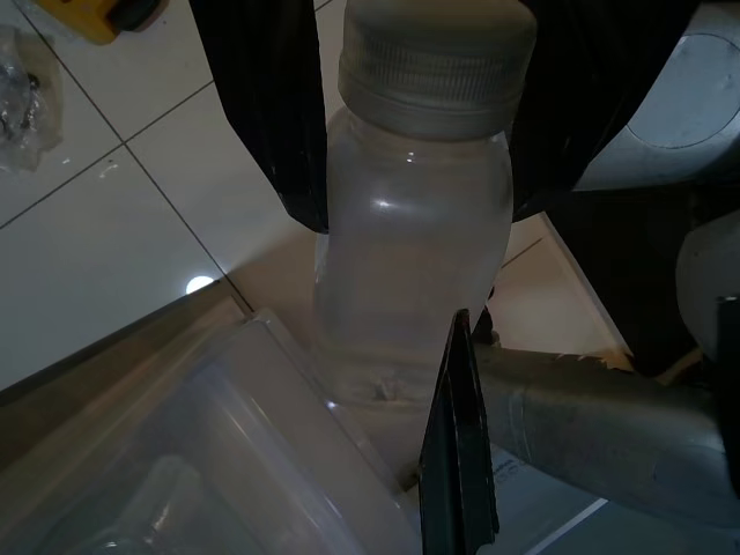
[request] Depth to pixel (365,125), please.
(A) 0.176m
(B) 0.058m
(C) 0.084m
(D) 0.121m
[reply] C
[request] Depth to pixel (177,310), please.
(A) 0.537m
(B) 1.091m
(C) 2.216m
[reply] A
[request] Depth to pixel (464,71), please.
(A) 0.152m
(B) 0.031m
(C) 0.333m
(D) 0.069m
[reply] D
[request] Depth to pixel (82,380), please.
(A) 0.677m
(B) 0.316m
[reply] B
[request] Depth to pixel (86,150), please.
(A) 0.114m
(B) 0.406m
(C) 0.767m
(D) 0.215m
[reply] C
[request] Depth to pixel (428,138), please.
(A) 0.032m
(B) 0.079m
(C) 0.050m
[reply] B
